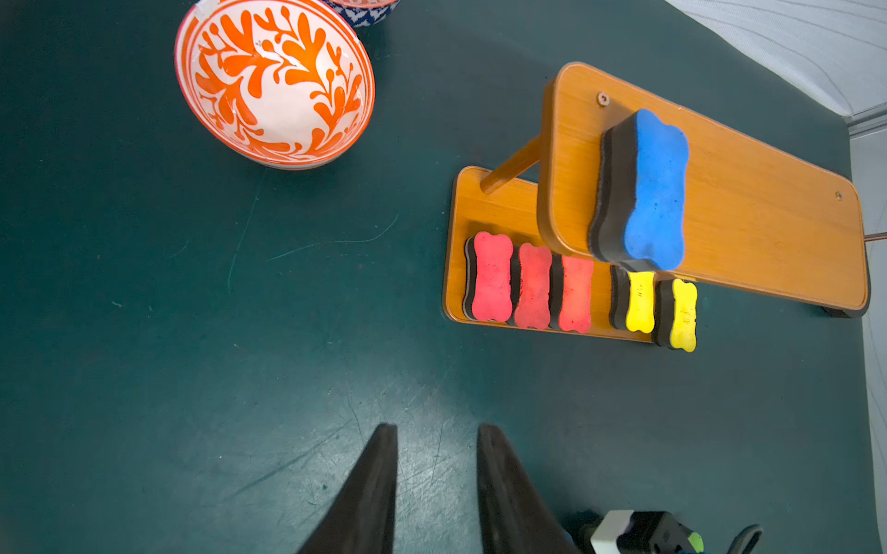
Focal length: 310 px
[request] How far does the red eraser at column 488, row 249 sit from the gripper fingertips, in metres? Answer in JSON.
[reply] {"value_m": 0.187}
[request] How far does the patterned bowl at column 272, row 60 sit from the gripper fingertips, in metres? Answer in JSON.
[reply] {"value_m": 0.263}
